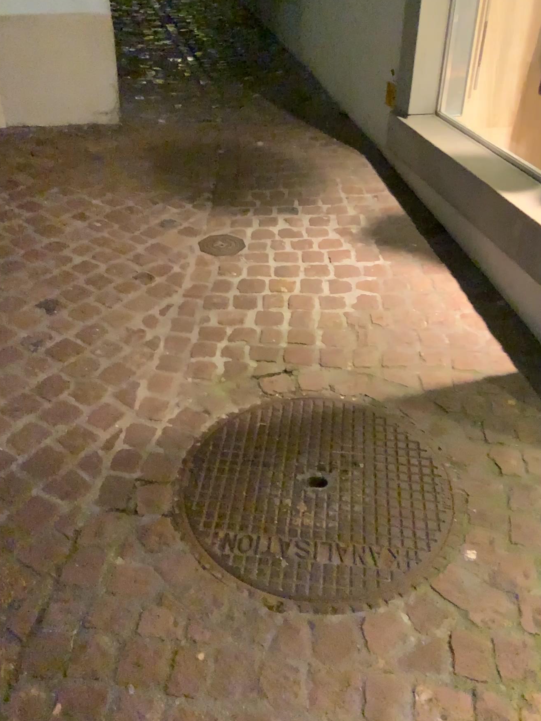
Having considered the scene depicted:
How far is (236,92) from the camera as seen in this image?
4.58 metres

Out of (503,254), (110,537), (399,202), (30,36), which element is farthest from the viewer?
(30,36)

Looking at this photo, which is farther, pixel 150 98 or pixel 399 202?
pixel 150 98

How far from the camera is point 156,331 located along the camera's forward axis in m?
2.22

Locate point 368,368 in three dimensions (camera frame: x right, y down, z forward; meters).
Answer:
(0.31, 0.03, 2.08)

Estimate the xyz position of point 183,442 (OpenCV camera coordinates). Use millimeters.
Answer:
(-241, 229, 1825)

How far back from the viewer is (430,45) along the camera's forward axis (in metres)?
2.98

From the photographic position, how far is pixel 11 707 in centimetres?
125

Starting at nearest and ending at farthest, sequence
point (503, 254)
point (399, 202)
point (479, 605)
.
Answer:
point (479, 605), point (503, 254), point (399, 202)

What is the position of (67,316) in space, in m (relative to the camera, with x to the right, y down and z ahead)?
(-0.70, -0.15, 2.25)

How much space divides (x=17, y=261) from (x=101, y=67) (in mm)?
1677

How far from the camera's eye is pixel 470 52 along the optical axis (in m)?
3.04

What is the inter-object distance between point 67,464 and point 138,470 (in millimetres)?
187

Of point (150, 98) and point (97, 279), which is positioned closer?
point (97, 279)

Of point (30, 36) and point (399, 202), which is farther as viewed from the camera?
point (30, 36)

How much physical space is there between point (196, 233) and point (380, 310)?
0.92 m

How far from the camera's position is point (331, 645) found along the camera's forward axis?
1.34 metres

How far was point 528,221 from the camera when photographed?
2.10 m

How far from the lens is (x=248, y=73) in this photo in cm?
493

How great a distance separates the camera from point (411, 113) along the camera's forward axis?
313 cm

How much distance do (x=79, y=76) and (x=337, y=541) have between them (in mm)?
3075

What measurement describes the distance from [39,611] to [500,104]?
303cm

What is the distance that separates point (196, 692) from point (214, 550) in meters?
0.33
